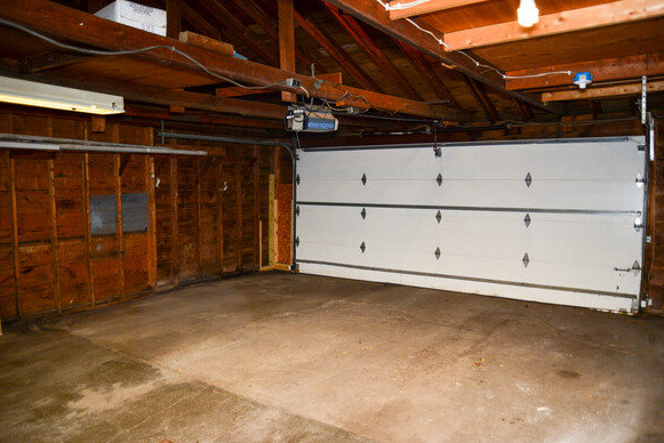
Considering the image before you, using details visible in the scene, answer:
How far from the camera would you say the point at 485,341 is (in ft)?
14.4

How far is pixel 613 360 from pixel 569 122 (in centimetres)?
300

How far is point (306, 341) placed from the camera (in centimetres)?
443

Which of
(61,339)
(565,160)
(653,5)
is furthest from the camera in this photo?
(565,160)

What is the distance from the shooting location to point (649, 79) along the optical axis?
11.9 feet

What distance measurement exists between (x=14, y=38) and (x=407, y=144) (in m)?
5.11

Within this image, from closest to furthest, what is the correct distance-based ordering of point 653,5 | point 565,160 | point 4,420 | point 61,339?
point 653,5, point 4,420, point 61,339, point 565,160

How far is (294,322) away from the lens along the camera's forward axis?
16.5 ft

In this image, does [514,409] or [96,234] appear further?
[96,234]

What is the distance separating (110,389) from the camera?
11.3 feet

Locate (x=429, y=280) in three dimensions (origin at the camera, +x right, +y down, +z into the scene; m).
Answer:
(1.42, 0.86, 6.63)

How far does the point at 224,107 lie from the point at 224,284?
10.1 feet

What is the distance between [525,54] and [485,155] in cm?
295

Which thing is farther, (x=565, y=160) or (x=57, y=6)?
(x=565, y=160)

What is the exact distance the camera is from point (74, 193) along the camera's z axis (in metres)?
5.48

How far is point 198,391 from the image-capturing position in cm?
341

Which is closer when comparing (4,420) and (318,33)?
(4,420)

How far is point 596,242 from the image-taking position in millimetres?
5446

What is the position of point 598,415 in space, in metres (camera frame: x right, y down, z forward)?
(1.77, 1.28, 3.01)

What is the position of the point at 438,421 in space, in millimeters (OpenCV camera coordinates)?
(691, 1302, 2962)

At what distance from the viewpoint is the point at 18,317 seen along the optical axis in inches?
198

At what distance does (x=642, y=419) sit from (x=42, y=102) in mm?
4651

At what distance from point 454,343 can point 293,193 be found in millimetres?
4384
